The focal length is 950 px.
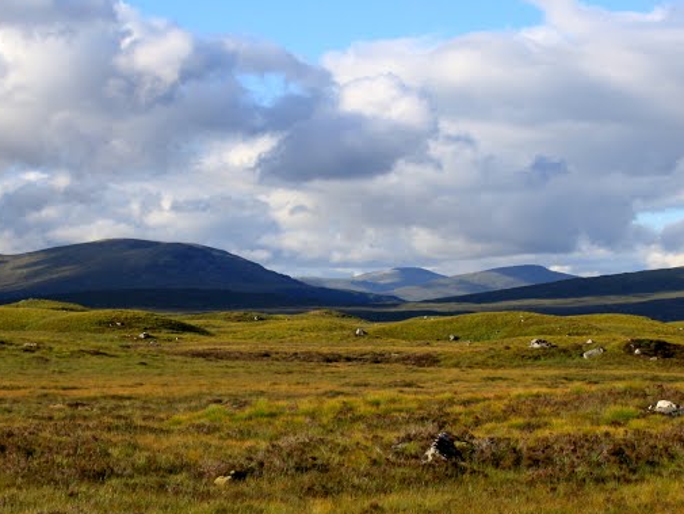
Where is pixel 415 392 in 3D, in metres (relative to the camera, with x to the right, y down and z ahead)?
(3.65, 6.74, 47.73)

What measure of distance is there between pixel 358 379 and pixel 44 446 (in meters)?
38.9

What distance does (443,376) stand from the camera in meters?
69.6

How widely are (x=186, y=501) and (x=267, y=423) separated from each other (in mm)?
12815

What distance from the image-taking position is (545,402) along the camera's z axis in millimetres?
38731

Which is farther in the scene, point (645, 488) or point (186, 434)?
point (186, 434)

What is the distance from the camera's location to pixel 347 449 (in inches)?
1091

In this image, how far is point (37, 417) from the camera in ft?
121

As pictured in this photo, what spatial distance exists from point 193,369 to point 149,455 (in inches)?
1902

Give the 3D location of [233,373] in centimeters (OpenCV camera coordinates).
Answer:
(-800, 861, 7092)

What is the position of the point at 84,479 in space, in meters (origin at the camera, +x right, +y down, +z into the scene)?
(-6.46, 5.58, 24.26)

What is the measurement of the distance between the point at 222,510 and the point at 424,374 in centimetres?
5109

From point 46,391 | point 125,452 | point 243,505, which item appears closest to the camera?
point 243,505

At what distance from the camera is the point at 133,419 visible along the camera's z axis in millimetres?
36455

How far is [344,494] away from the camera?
22557 mm

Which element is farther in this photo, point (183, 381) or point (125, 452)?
point (183, 381)

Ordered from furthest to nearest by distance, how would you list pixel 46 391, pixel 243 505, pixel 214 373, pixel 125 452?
pixel 214 373 → pixel 46 391 → pixel 125 452 → pixel 243 505

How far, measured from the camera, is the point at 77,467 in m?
25.4

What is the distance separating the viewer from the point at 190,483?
78.3 ft

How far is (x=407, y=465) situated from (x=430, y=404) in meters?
14.2

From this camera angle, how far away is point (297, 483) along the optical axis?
2363 centimetres

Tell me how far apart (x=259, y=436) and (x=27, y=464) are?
792 centimetres

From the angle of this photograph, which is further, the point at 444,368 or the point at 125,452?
the point at 444,368
